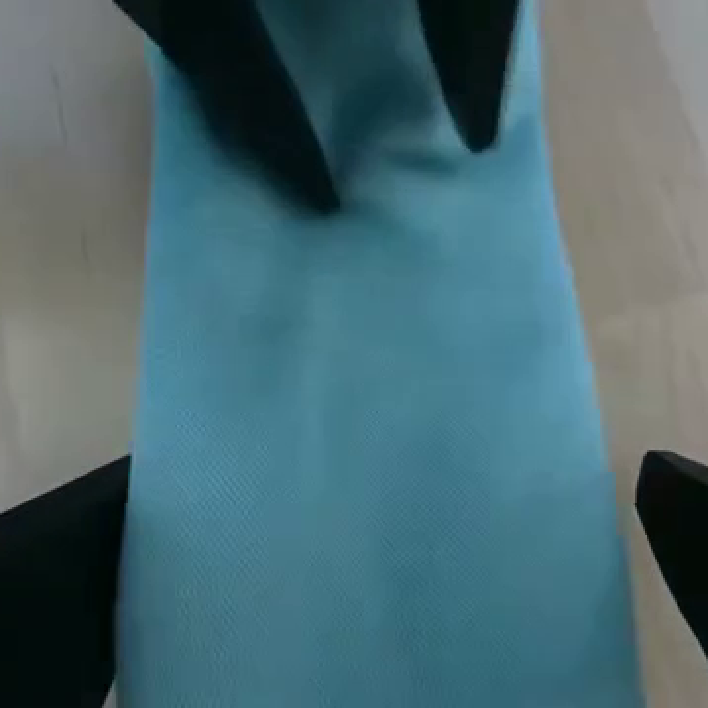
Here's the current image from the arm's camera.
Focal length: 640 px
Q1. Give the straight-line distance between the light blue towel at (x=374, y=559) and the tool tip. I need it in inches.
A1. 0.6 inches

